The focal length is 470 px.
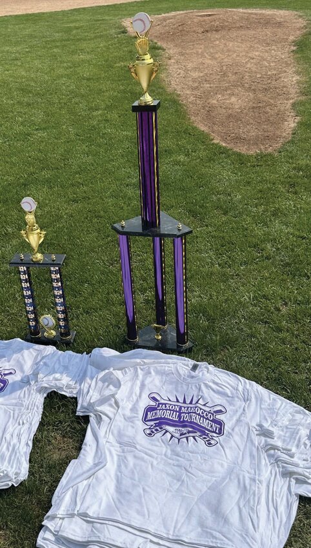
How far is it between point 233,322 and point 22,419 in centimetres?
176

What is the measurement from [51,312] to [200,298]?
1287mm

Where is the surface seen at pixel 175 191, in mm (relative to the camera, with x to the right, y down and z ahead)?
(248, -1004, 5770)

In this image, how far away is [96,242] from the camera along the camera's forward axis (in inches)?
192

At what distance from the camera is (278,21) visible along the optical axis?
12.5 m

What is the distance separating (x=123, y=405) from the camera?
304 centimetres

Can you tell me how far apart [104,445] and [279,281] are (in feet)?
7.25

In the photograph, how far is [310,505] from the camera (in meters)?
2.58

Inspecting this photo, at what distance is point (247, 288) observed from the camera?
13.6ft

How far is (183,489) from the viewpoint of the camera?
260 cm

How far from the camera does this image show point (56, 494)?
2.59 meters

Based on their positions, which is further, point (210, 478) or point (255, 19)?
point (255, 19)

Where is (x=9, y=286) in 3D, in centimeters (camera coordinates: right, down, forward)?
(-134, 12, 433)

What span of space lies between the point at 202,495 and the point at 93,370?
117 cm

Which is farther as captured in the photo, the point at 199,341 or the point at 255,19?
the point at 255,19

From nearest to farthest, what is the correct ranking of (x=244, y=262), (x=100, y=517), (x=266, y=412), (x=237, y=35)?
1. (x=100, y=517)
2. (x=266, y=412)
3. (x=244, y=262)
4. (x=237, y=35)

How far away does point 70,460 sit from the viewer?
9.41 feet

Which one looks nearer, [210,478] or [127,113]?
[210,478]

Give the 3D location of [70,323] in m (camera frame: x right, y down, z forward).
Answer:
(-0.70, 0.41, 3.88)

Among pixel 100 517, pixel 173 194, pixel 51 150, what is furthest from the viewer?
pixel 51 150

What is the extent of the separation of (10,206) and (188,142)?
2866mm

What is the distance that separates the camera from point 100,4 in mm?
17750

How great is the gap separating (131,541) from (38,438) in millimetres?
931
